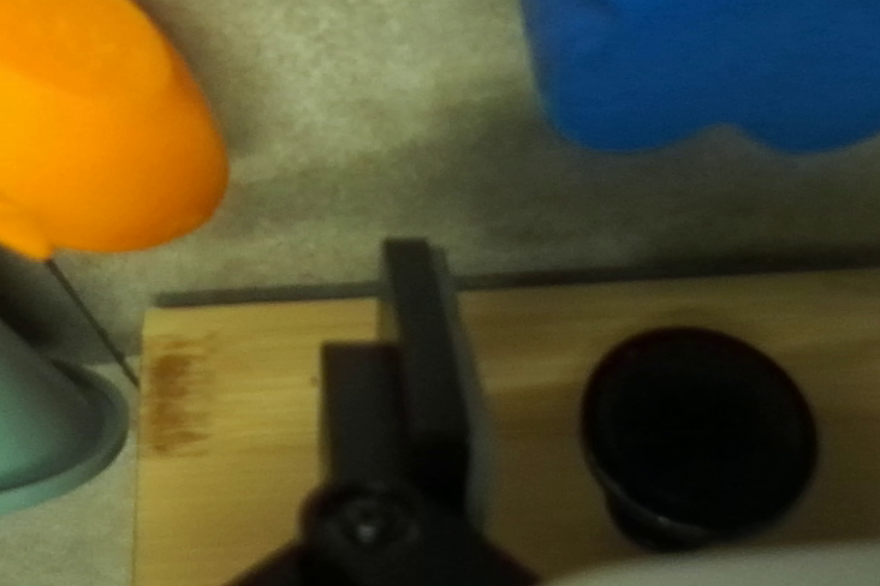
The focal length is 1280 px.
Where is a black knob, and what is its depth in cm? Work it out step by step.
Position in the image: (696, 418)
Edges: (590, 460), (808, 406)
Size in the image = √((808 − 590)² + (460 − 406)²) = 225 px
Real size ≈ 2.9 cm
Depth = focal length × real size / size in the image = 1280 × 2.9 / 225 = 16.5 cm
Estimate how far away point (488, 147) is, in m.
0.19
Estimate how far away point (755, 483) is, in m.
0.16
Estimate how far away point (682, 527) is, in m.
0.16
